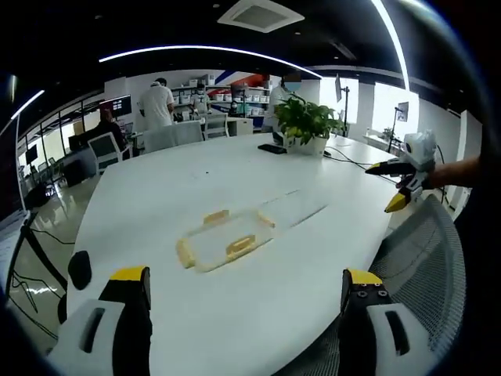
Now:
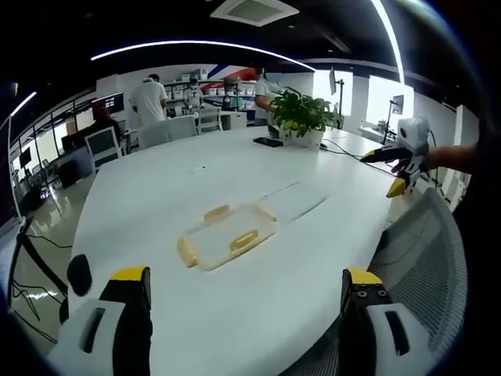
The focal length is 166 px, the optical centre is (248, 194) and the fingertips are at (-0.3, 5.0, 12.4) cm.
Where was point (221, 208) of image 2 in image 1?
[221, 213]
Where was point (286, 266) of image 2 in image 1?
[282, 271]
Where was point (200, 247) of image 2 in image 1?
[198, 249]
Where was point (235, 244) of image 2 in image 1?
[232, 247]
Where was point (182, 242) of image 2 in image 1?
[180, 244]
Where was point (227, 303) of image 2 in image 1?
[221, 304]
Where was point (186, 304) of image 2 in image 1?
[182, 303]
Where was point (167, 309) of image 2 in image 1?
[166, 308]
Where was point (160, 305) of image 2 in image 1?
[159, 304]
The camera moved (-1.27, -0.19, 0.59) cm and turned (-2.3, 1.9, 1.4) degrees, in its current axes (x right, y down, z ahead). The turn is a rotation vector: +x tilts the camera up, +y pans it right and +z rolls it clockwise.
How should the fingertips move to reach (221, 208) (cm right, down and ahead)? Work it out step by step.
Same point in image 1: (221, 213)
Lens distortion: small
Corrected for the turn = (221, 213) rotated by (2.3, -1.9, -1.4) degrees = (216, 207)
Disparity in x = 216 - 221 = -5 px, too small to triangulate
Depth by eye: about 34.4 cm
Right of the camera: about -5.5 cm
Down from the camera: about 3.1 cm
Offset = (right, down, depth) - fingertips = (-5.5, 3.1, 34.4) - (-0.3, 5.0, 12.4) = (-5.2, -1.9, 22.0) cm
Would the fingertips close on that exact spot? no
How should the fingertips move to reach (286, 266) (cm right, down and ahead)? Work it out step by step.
Same point in image 1: (282, 271)
Lens distortion: small
Corrected for the turn = (282, 271) rotated by (2.3, -1.9, -1.4) degrees = (278, 262)
Disparity in x = 278 - 286 = -8 px, too small to triangulate
Depth by eye: about 25.7 cm
Right of the camera: about 6.6 cm
Down from the camera: about 12.3 cm
Offset = (right, down, depth) - fingertips = (6.6, 12.3, 25.7) - (-0.3, 5.0, 12.4) = (6.9, 7.3, 13.3) cm
Would the fingertips close on that exact spot? no
